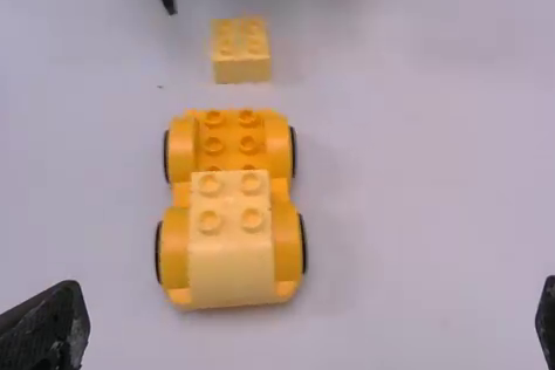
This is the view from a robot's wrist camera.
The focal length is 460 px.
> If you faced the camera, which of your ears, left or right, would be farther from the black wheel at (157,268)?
left
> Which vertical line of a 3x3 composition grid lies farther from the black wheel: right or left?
right
